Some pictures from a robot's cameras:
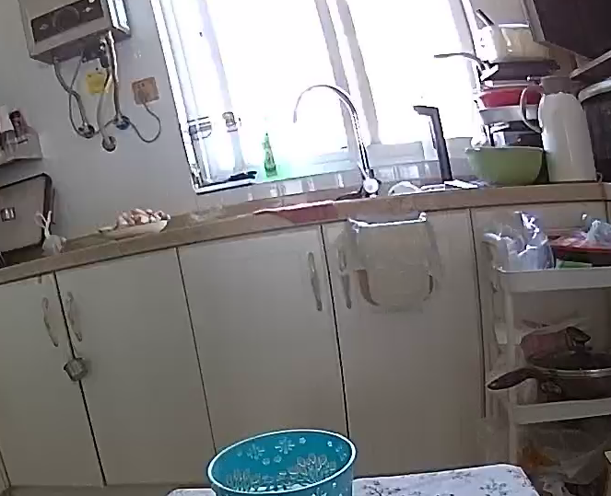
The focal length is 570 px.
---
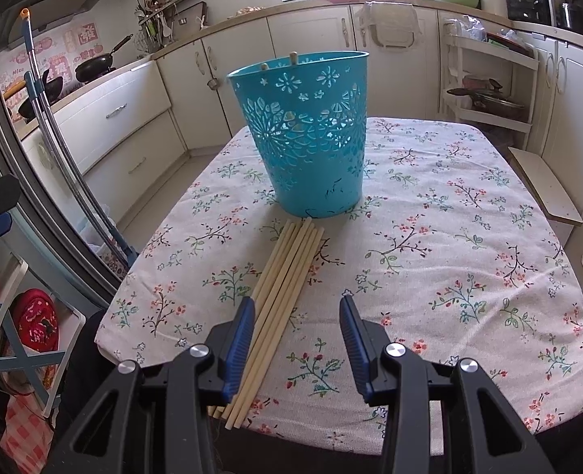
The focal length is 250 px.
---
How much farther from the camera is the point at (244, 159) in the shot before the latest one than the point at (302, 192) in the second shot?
1.76 m
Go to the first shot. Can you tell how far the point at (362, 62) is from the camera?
1.95 m
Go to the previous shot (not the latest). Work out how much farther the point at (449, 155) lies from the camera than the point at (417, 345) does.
0.48 m
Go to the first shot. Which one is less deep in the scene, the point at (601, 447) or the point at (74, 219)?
The point at (601, 447)
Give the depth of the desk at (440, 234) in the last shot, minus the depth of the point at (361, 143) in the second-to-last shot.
-1.59 m
